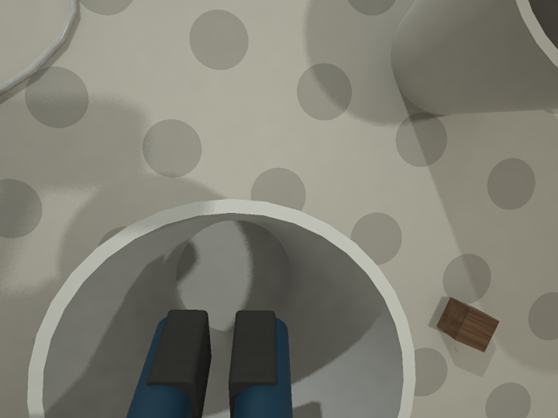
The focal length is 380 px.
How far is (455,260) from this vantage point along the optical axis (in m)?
0.197

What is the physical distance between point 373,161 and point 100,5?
143 mm

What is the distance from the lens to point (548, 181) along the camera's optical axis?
19.9cm

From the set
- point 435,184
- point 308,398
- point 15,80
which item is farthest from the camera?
point 435,184

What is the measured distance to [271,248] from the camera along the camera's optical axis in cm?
18.2

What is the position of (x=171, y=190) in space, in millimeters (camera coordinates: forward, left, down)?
(178, 50, -9)

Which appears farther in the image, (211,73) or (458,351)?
(458,351)

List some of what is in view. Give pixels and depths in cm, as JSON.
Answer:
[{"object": "cup", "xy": [222, 279], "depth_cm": 18.1}, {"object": "cube", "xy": [467, 324], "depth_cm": 18.2}]

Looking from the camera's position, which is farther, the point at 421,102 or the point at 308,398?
the point at 421,102

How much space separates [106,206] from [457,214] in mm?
173

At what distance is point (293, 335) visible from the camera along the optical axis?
0.522 ft

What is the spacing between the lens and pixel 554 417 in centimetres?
21.2

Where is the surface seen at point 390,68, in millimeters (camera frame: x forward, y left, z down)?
(185, -54, -68)

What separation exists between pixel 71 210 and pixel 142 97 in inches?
2.41

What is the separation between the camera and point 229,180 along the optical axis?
18.1 centimetres

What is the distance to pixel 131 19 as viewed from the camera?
17.0cm

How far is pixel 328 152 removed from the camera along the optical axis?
18.5cm

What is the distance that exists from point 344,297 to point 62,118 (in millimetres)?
146
